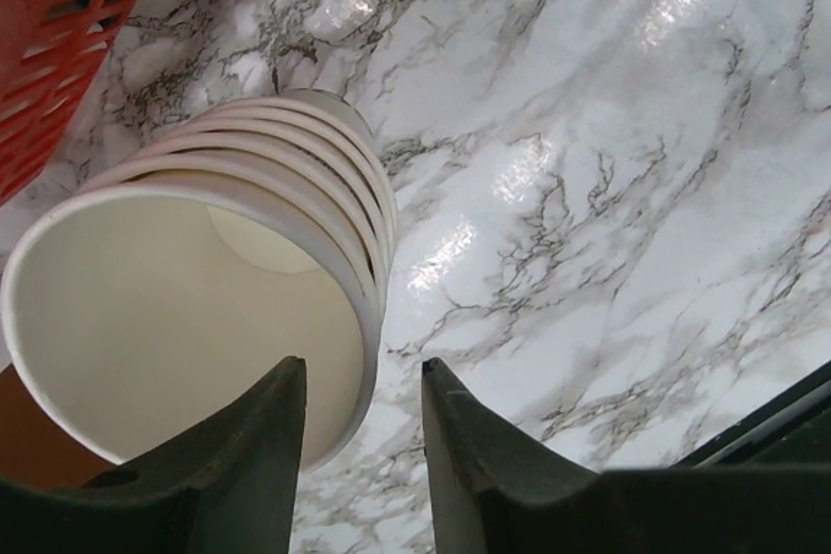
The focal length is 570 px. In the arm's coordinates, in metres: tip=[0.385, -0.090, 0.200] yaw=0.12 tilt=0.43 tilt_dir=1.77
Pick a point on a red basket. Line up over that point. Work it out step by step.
Red basket: at (20, 18)
Spot straight below the gripper: (386, 188)
Gap right in the picture ~ -0.102 m
Gap up in the picture ~ 0.085 m
Picture right, in the arm's axes = (cos(yaw), sin(yaw)) = (cos(0.12), sin(0.12)) = (0.993, 0.120)
Picture up, in the arm's axes = (-sin(yaw), cos(yaw)) = (-0.120, 0.993)
Move = gap right * picture right + gap up * picture up = -0.102 * (0.993, 0.120) + 0.085 * (-0.120, 0.993) = (-0.111, 0.072) m
Target = tip + move = (0.385, -0.090) + (-0.111, 0.072) = (0.274, -0.018) m
Distance to move = sqrt((-0.111)**2 + 0.072**2) = 0.132 m
Lined up already (within 0.02 m)? 0.132 >= 0.02, so no
